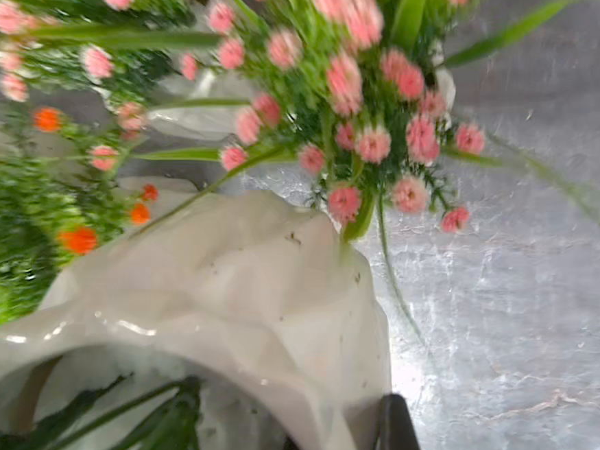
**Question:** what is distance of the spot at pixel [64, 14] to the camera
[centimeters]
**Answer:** 17.8 cm from the camera.

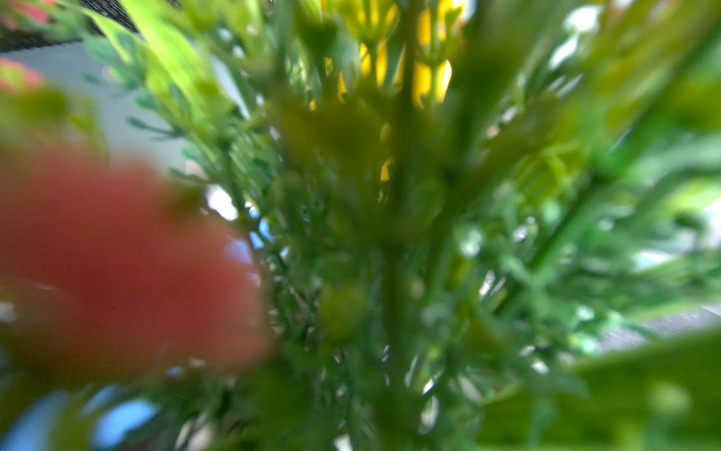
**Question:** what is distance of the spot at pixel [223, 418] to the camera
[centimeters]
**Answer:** 6.3 cm from the camera.

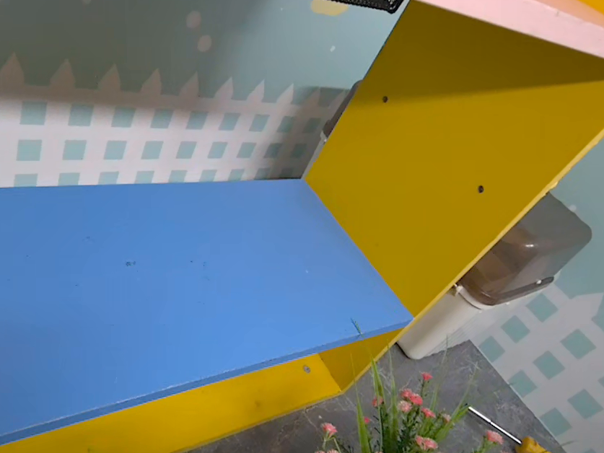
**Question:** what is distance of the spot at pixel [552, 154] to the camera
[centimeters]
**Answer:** 42.9 cm from the camera.

